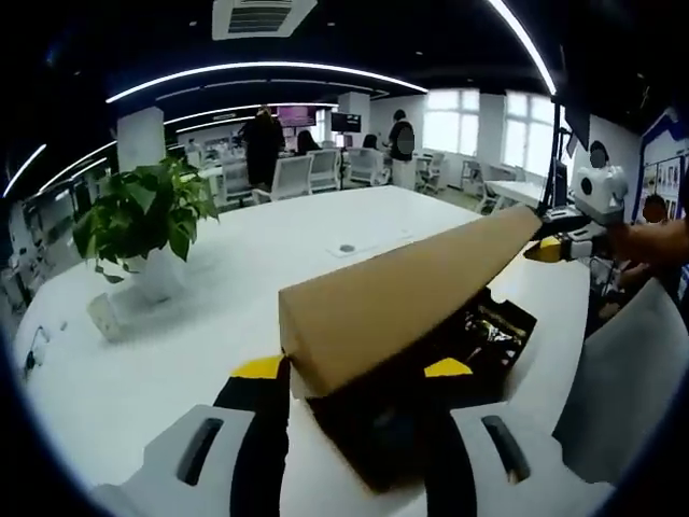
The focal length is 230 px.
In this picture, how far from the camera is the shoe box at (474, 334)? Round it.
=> Roughly 25 cm.
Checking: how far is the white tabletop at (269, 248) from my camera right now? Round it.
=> Close to 60 cm.
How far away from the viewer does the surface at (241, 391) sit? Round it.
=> Roughly 7 cm.
